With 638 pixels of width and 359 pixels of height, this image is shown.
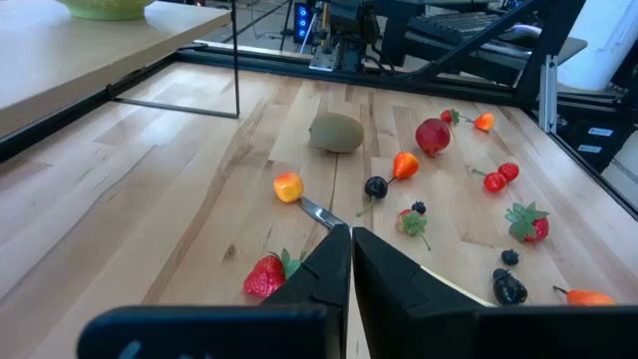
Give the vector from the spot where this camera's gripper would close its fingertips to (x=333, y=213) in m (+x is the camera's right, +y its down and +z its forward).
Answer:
(0.002, 0.013, 0.226)

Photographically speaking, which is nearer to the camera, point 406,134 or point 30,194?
point 30,194

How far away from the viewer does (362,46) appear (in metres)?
0.647

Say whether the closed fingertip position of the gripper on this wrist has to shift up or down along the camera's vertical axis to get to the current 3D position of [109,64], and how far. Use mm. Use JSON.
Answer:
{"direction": "up", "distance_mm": 98}

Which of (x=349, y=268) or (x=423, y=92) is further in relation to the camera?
(x=423, y=92)

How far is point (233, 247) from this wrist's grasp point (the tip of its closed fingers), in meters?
0.199

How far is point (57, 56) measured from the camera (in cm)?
21.3

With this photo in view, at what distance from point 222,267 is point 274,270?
5.3 centimetres

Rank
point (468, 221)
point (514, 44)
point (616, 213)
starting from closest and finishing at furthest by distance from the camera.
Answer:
1. point (468, 221)
2. point (616, 213)
3. point (514, 44)

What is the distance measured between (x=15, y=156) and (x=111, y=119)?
118mm

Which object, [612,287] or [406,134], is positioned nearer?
[612,287]

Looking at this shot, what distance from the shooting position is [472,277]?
28.5 cm

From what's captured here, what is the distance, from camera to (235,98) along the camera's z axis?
0.518m

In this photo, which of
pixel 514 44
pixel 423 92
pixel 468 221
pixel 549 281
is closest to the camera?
pixel 549 281

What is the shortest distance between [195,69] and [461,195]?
553mm

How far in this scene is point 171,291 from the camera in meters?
0.243

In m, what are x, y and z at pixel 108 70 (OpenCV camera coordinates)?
(-0.142, -0.075, 0.212)

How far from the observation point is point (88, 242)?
271 millimetres

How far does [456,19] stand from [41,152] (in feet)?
3.205

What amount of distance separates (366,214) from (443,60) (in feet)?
1.590

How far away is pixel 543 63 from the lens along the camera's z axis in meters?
0.624

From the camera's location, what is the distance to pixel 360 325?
0.780 feet

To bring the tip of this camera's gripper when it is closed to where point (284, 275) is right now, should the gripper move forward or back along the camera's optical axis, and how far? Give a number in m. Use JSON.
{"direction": "forward", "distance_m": 0.133}

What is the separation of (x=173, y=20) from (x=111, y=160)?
0.565 ft

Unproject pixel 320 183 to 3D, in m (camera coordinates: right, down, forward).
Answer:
(-0.002, 0.001, 0.377)

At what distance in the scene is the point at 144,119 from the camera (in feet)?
1.502

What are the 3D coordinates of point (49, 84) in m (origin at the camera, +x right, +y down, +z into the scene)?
(-0.152, -0.055, 0.178)
